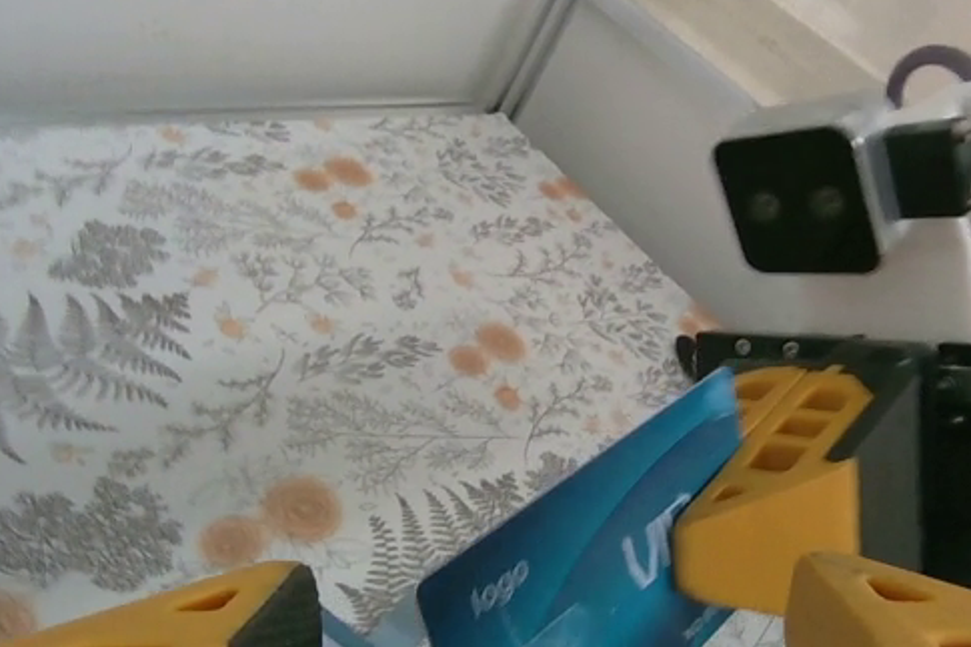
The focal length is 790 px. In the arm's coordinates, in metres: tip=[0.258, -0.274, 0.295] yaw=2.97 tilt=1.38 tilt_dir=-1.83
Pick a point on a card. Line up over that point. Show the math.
Card: at (573, 603)
Where the gripper would land: below the picture
Offset right in the picture ≈ 0.021 m
Offset up in the picture ≈ 0.025 m
Picture right, in the arm's axes = (cos(yaw), sin(yaw)) = (cos(2.97), sin(2.97)) = (-0.985, 0.171)
Picture up, in the arm's axes = (-sin(yaw), cos(yaw)) = (-0.171, -0.985)
Move = offset right · picture right + offset up · picture up = 0.021 · (-0.985, 0.171) + 0.025 · (-0.171, -0.985) = (-0.025, -0.021) m
Target = tip + move = (0.258, -0.274) + (-0.025, -0.021) = (0.233, -0.295) m
Distance to move = √((-0.025)² + (-0.021)²) = 0.033 m
Lined up already (within 0.02 m)? 0.033 ≥ 0.02, so no
